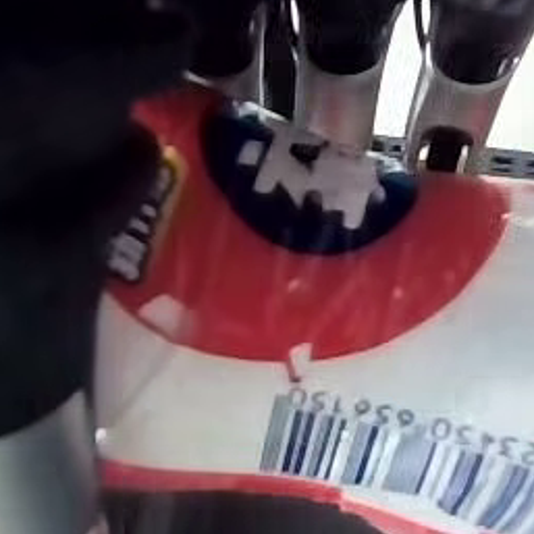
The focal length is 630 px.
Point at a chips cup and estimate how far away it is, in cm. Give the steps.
Pixel: (464, 381)
Opposite edges: (371, 524), (449, 175)
Size in the image = sqrt((449 - 371)^2 + (524 - 175)^2) = 358 px
Physical size ≈ 5.3 cm
Distance = focal length * physical size / size in the image = 630 * 5.3 / 358 = 9.3 cm
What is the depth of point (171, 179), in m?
0.088
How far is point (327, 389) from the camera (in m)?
0.087
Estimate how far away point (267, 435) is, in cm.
9.0
